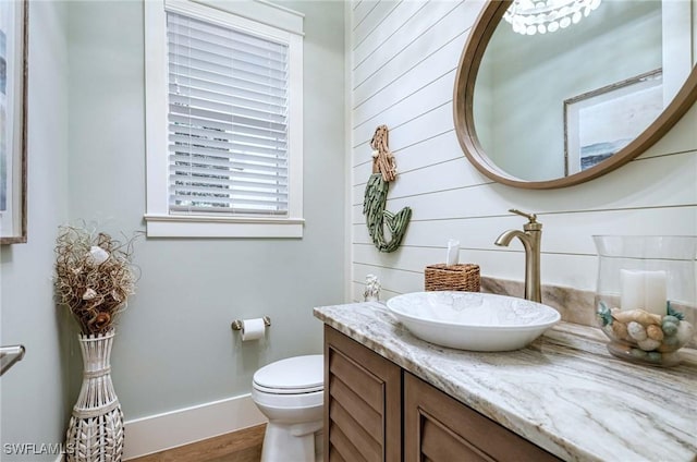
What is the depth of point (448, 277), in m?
1.174
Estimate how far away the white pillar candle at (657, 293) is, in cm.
69.0
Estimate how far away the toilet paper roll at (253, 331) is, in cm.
188.0
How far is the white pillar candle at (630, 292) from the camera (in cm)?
71.3
